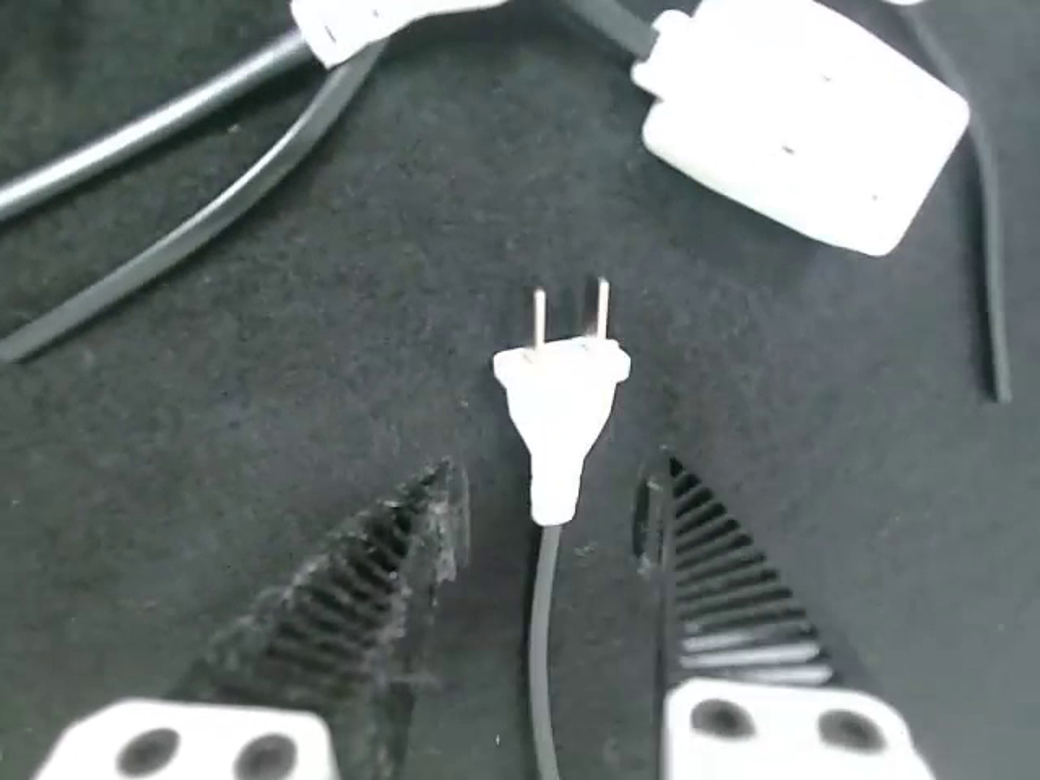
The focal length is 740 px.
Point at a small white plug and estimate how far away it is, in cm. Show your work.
Pixel: (558, 382)
Edges: (511, 416), (615, 389)
Size in the image = √((615 - 511)² + (416 - 389)²) = 107 px
Real size ≈ 2.2 cm
Distance = focal length × real size / size in the image = 740 × 2.2 / 107 = 15.2 cm
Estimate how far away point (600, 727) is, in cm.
20.1
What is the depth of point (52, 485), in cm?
13.0
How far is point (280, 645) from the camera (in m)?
0.087
